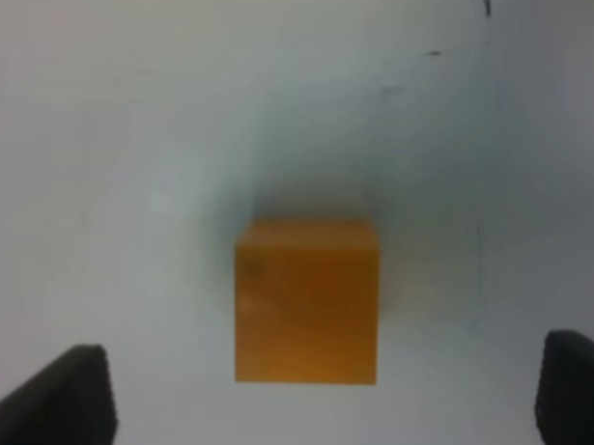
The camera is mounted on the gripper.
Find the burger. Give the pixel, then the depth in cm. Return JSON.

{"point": null, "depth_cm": null}

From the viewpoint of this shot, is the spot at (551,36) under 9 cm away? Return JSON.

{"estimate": false}

